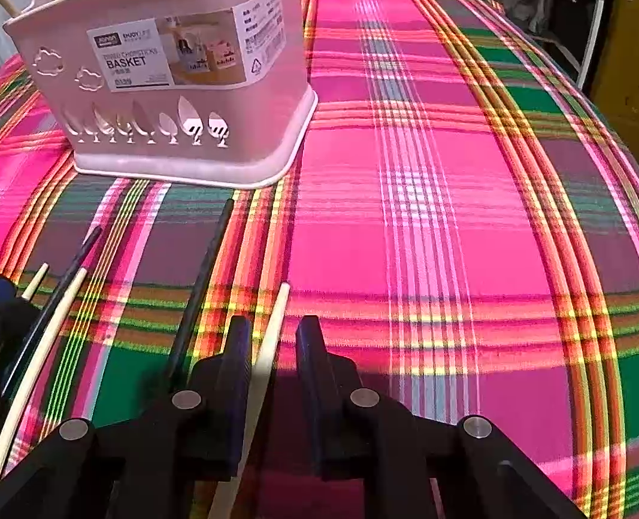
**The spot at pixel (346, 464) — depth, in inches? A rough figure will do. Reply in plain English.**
Measured from the camera, the spot at pixel (346, 464) is 3 inches away.

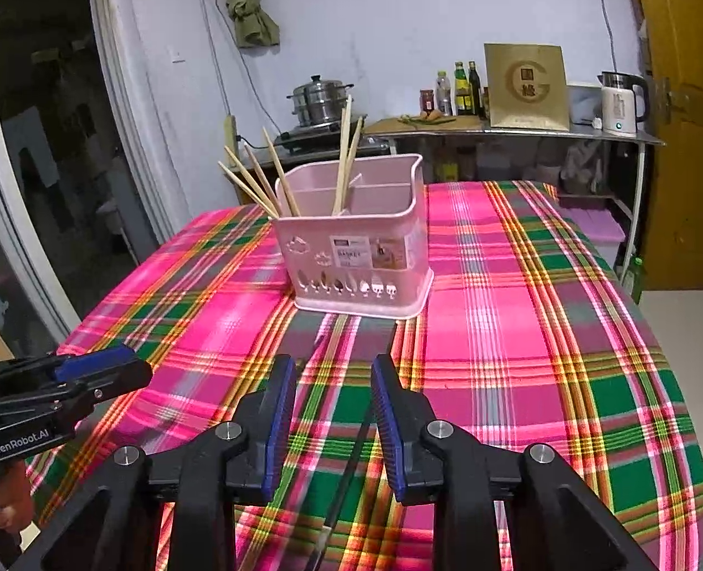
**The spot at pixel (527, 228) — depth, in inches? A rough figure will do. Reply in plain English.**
Measured from the camera, the spot at pixel (527, 228) is 17 inches away.

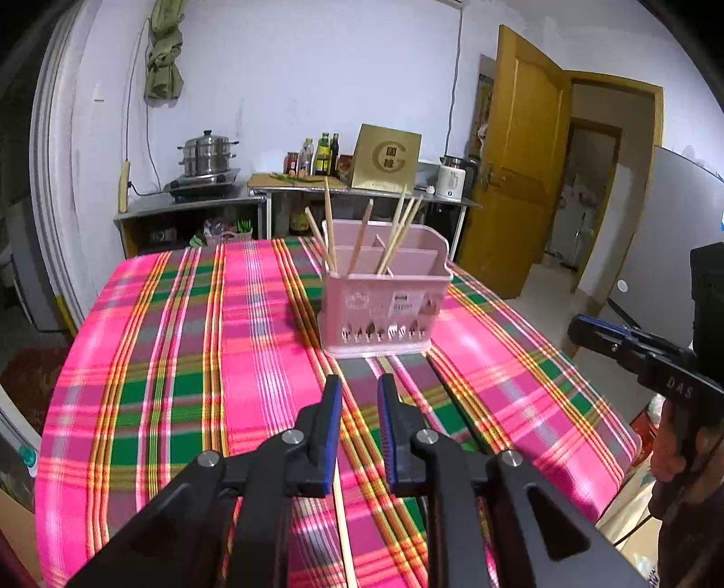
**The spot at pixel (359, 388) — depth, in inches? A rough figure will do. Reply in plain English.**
Measured from the camera, the spot at pixel (359, 388) is 12 inches away.

